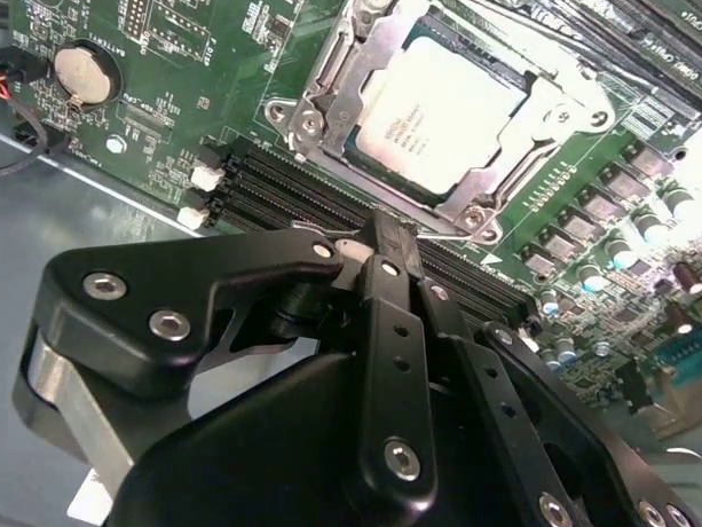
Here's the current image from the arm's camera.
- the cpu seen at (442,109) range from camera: 0.15 m.
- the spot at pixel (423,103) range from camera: 0.15 m.
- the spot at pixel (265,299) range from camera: 0.11 m.
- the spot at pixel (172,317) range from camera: 0.07 m.
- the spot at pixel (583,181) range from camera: 0.16 m.
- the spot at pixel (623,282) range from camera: 0.19 m.
